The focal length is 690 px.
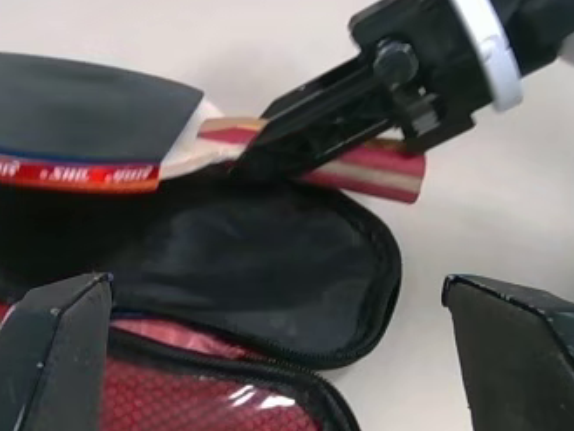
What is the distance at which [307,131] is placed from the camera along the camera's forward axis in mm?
287

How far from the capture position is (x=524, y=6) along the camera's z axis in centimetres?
26.6

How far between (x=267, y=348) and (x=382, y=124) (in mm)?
101

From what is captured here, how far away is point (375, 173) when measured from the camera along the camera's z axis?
0.309 meters

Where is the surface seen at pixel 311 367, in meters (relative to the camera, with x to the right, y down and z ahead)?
(0.009, 0.057, 0.259)

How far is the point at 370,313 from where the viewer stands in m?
0.286

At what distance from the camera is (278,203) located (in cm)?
32.8

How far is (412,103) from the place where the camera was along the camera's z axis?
0.894ft

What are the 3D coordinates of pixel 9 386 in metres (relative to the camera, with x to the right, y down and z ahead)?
(-0.027, 0.017, 0.064)

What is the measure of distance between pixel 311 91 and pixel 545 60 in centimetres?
9.2

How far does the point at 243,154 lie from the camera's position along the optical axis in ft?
0.974

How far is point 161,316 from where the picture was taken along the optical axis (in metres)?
0.265

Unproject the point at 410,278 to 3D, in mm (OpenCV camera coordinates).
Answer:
(55, 28, 314)

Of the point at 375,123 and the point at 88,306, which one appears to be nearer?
the point at 88,306

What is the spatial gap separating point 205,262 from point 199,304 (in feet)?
0.078

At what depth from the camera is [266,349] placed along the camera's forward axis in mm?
258

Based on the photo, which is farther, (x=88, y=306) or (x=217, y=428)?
(x=217, y=428)

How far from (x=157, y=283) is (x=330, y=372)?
0.079 m

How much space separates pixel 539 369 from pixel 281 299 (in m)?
0.210

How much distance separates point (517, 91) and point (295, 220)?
0.112m
